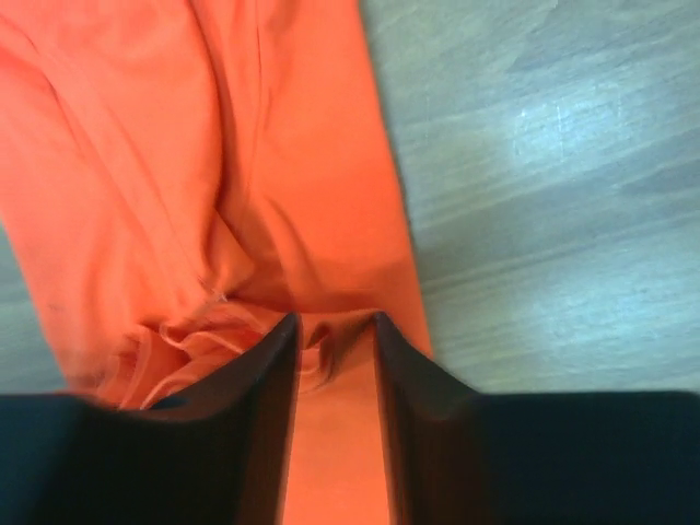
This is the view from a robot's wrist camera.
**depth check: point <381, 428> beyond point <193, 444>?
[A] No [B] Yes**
B

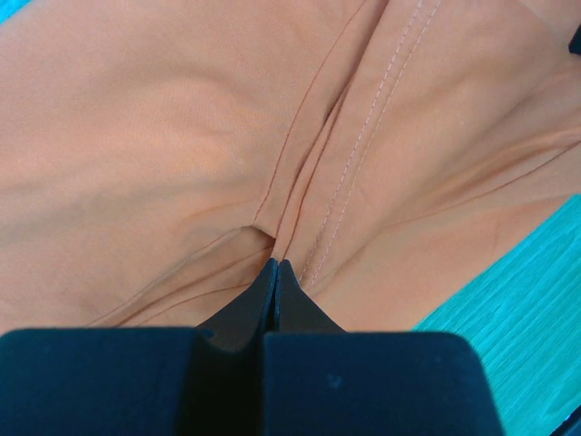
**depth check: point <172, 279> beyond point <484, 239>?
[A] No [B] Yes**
A

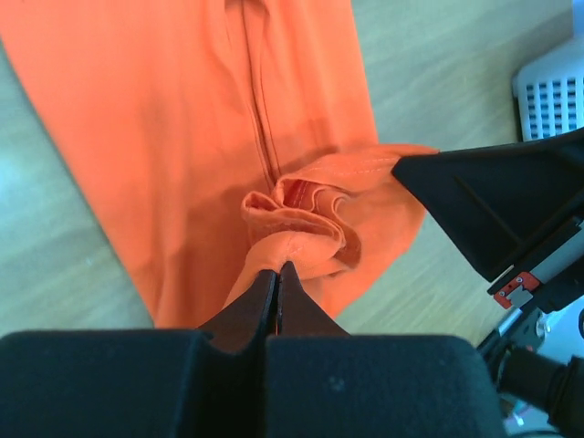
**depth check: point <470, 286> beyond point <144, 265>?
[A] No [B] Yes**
B

